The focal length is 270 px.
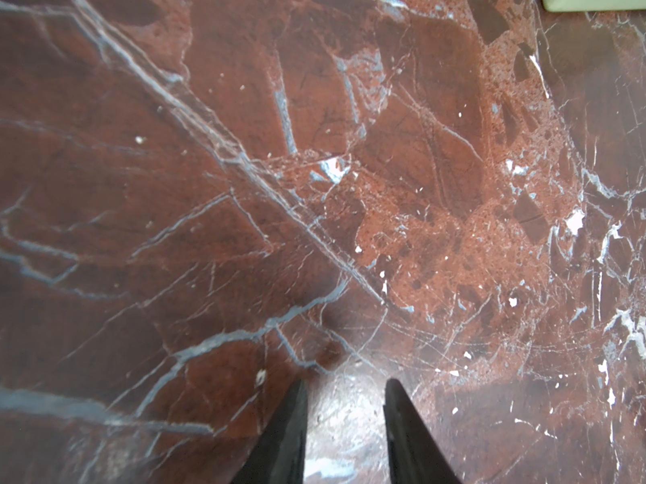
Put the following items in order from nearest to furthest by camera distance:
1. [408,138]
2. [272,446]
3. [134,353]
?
[272,446] → [134,353] → [408,138]

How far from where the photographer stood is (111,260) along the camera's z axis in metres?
0.09

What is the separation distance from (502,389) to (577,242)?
4.25 inches

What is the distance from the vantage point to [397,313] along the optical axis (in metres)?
0.12

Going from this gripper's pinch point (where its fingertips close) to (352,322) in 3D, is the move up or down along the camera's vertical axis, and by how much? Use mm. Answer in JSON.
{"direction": "up", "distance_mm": 19}

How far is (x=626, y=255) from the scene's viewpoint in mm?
188

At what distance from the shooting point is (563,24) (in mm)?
166

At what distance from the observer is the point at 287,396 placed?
0.09 meters

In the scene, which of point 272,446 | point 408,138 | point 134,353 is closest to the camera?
point 272,446

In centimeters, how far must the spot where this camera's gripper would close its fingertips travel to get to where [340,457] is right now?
3.5

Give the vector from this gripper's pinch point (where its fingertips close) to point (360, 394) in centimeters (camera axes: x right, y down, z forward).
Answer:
(0.8, 1.0, 2.0)

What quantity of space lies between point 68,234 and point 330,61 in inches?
4.17

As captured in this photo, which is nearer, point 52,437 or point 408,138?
point 52,437

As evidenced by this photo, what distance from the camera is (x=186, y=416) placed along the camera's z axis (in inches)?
3.69

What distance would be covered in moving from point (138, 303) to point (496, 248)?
0.531 feet

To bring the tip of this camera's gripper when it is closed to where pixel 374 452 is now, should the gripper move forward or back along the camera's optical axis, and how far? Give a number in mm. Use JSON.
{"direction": "forward", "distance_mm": 21}

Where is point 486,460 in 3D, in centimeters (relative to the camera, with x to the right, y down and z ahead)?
(8.7, 10.8, 13.7)

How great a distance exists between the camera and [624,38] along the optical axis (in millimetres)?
193

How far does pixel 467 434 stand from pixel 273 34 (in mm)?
191

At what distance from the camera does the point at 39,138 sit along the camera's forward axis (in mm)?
84

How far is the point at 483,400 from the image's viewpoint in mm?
137

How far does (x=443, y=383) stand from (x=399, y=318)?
1.61 inches

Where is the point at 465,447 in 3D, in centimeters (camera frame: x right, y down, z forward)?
(7.3, 9.7, 13.2)

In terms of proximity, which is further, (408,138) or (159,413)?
(408,138)

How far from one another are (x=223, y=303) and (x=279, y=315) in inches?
0.78

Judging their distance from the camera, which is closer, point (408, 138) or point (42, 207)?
point (42, 207)

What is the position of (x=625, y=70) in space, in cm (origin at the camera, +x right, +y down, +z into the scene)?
(23.9, -12.7, 19.3)
